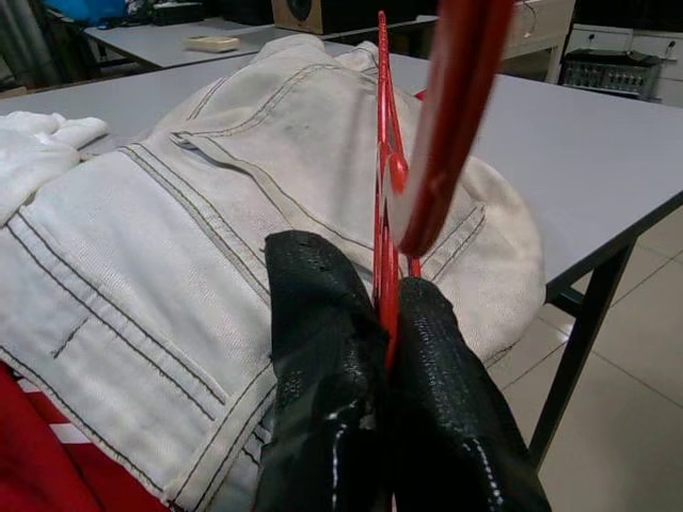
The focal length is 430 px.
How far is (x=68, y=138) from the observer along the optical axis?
42.2cm

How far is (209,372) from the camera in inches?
5.48

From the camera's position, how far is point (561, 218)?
11.11 inches

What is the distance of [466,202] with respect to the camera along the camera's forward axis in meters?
0.216

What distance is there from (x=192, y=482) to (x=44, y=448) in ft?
0.166

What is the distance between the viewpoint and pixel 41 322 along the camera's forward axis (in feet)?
0.502

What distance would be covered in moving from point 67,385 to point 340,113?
0.590 ft

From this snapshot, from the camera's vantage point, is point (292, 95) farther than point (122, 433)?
Yes

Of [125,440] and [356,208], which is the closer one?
[125,440]

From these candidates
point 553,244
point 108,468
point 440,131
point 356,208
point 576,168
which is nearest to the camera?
point 440,131

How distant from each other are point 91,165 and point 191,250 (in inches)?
3.03

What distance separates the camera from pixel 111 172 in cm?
19.0

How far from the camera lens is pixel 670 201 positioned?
30.5 centimetres

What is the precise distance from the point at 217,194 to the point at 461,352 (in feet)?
0.469

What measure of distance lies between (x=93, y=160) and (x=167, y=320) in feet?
0.328

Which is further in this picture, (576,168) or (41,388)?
(576,168)

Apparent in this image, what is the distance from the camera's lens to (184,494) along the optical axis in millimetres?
128

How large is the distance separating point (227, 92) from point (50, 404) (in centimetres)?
21.9

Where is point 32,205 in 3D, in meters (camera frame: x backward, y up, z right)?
(-0.179, 0.020, -0.127)

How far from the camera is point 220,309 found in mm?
148

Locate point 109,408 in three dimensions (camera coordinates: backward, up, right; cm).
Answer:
(-14.1, -5.1, -7.5)

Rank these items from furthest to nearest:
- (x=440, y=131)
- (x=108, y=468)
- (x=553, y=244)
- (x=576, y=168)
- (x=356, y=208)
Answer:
1. (x=576, y=168)
2. (x=553, y=244)
3. (x=356, y=208)
4. (x=108, y=468)
5. (x=440, y=131)

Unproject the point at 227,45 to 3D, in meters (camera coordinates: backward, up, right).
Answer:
(-0.823, 0.396, -0.215)
